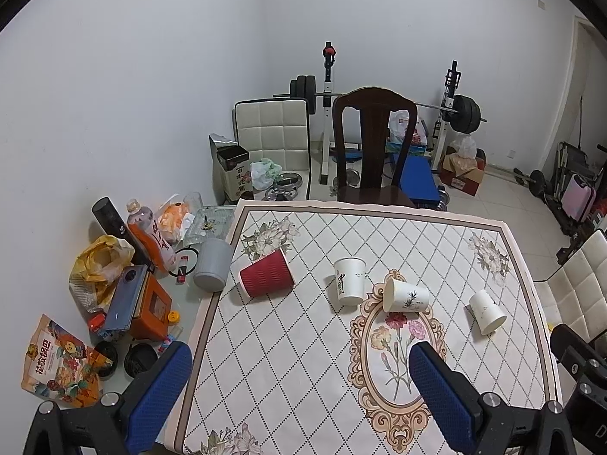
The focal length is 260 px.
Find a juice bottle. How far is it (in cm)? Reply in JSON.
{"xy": [142, 223], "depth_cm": 53.2}
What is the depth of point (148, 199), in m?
0.73
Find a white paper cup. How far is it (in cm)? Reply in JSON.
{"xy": [489, 316], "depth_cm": 47.0}
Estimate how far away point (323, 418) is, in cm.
43.6
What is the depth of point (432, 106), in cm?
165.0
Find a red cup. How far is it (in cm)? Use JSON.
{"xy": [269, 275], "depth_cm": 56.3}
